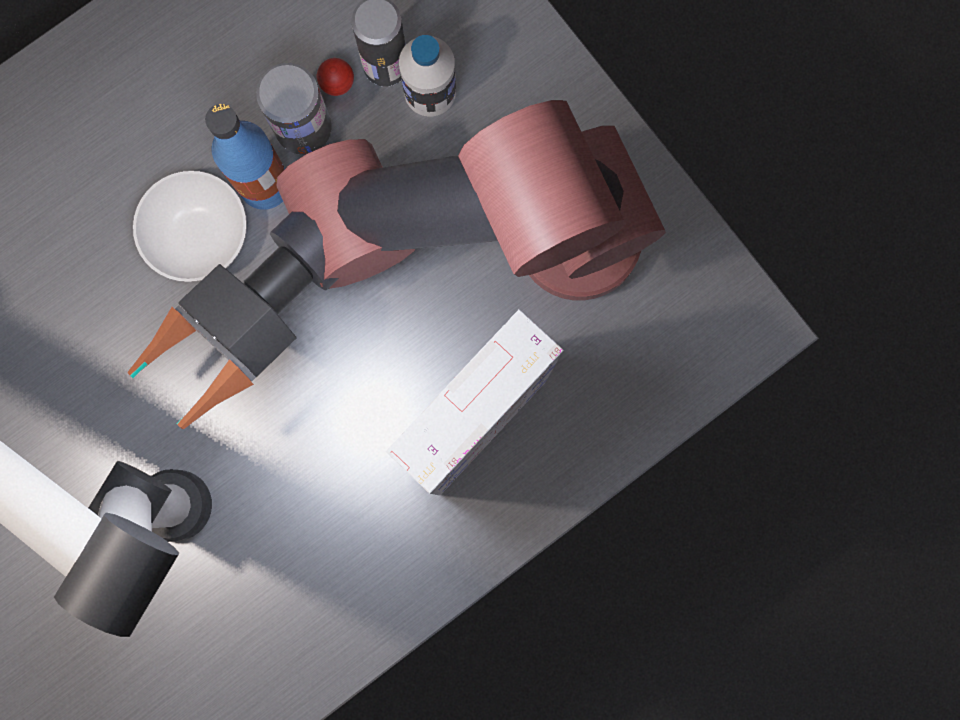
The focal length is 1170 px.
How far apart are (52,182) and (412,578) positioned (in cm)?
61.6

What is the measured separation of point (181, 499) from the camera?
1.234m

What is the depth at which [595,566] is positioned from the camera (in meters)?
1.944

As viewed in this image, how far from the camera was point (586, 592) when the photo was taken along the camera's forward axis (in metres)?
1.938

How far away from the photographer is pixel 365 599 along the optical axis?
4.236ft

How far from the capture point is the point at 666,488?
1.960 meters

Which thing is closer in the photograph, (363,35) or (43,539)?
(43,539)

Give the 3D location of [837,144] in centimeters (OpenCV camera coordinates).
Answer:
(62.3, -37.6, 203.3)

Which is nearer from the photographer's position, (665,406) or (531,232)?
(531,232)

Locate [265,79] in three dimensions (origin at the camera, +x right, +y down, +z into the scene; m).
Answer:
(-0.228, -0.298, 1.237)

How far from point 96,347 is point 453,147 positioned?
0.468 meters

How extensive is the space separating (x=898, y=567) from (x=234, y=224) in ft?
4.132

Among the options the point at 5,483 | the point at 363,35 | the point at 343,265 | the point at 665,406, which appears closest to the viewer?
the point at 5,483

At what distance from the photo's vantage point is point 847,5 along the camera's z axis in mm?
2064

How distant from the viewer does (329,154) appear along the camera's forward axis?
115.7cm

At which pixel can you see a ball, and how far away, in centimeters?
(335,76), 132.1 centimeters

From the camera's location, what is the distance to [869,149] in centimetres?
203.2

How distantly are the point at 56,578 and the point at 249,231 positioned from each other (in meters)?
0.443
